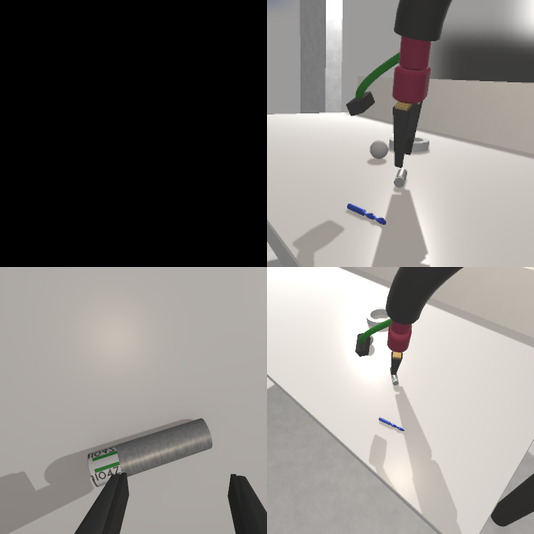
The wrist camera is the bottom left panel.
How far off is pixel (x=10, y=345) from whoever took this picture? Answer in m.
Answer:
0.122 metres
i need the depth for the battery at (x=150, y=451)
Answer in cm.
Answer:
12.6 centimetres
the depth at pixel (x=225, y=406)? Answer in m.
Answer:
0.140 metres
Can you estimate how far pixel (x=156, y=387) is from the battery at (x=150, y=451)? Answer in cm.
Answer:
3.4 centimetres
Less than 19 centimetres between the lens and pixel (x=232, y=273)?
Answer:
yes
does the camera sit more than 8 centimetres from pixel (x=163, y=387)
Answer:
yes
